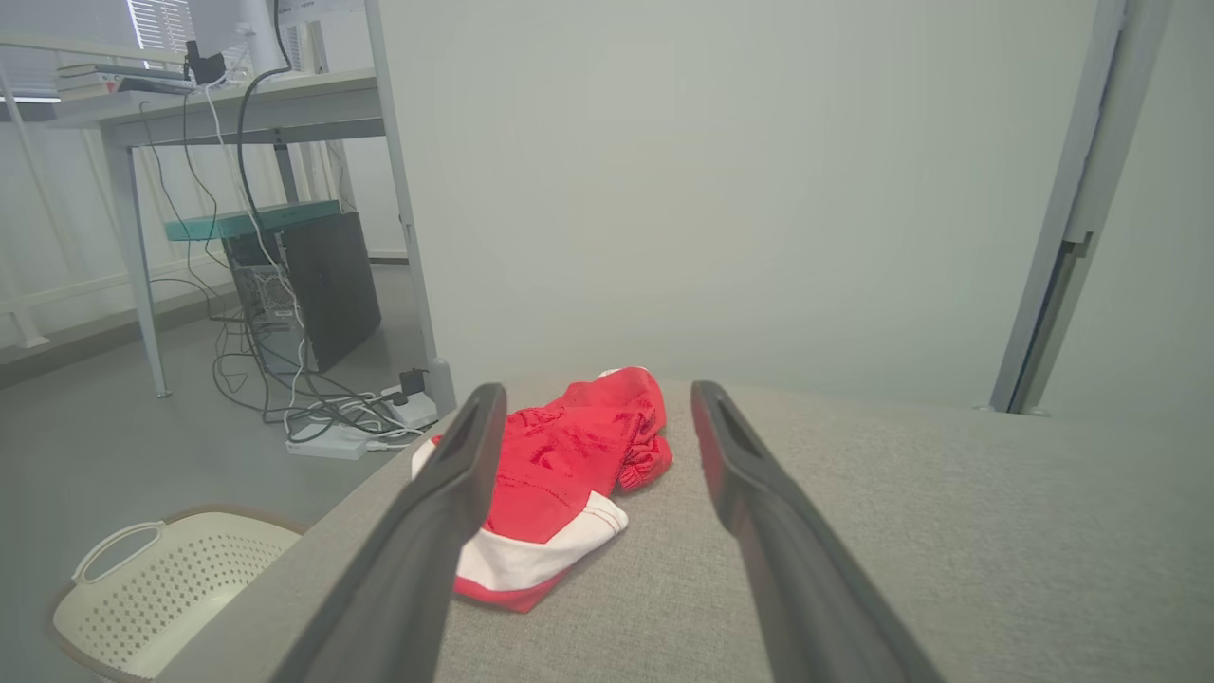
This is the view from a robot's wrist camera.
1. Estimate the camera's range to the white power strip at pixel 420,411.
About 49.0 inches
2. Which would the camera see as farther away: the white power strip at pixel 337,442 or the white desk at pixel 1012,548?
The white power strip
